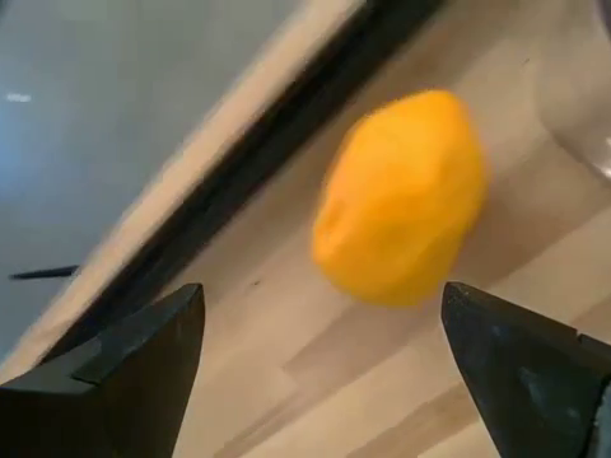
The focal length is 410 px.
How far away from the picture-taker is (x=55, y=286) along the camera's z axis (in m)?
1.560

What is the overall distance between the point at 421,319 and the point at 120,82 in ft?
4.648

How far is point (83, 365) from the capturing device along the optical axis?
63 mm

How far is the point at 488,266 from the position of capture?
0.563 ft

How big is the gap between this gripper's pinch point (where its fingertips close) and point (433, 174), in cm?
4.9

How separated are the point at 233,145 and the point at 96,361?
13.2cm

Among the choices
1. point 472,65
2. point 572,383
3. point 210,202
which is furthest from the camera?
point 210,202

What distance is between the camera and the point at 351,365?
0.197 metres

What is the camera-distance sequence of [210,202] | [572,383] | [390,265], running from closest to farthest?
[572,383], [390,265], [210,202]

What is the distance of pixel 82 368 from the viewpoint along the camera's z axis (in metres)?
0.062

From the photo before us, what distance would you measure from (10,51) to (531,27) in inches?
71.89

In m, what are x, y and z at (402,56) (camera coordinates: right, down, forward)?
(0.040, -0.070, 0.170)

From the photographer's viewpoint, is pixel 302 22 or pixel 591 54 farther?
pixel 302 22

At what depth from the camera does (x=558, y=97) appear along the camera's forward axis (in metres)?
0.155

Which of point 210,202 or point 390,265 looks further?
point 210,202

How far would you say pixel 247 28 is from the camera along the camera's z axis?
1.110m

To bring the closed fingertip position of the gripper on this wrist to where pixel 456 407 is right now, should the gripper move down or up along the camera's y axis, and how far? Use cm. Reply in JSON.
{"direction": "down", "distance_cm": 6.0}

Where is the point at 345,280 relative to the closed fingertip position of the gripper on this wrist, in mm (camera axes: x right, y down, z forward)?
(7, -1, 37)

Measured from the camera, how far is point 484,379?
0.294ft

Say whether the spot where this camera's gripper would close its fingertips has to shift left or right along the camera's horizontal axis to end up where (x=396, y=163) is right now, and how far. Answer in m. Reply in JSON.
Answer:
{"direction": "right", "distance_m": 0.020}

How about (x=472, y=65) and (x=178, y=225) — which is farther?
(x=178, y=225)

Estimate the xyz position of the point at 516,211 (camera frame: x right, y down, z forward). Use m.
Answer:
(0.083, -0.007, 0.165)

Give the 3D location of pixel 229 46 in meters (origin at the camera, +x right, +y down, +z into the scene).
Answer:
(-0.214, -0.515, 1.160)

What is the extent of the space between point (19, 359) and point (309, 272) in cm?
20.5

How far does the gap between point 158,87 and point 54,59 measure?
45.5 centimetres

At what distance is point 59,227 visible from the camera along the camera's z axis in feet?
4.980

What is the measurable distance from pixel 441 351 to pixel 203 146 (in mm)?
143
